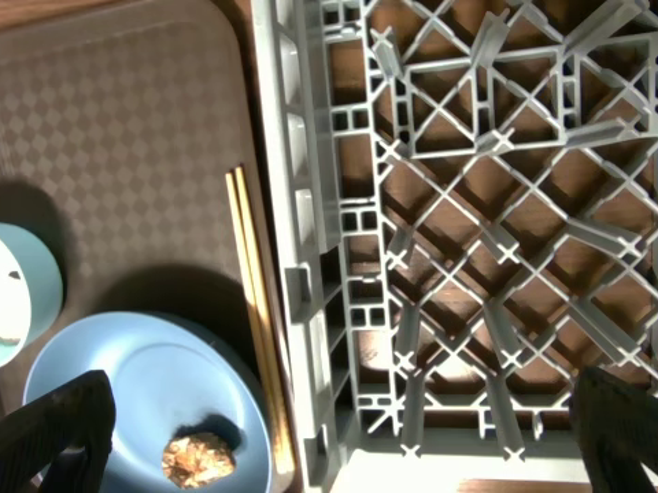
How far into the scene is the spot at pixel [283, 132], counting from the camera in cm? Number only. 21.9
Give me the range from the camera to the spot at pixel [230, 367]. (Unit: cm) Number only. 30.2
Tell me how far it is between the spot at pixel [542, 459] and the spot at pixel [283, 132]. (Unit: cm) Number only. 26.4
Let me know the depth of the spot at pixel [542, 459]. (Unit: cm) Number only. 28.7
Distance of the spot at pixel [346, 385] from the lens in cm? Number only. 32.8
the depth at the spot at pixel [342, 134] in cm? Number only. 29.5
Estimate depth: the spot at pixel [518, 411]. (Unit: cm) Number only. 30.4
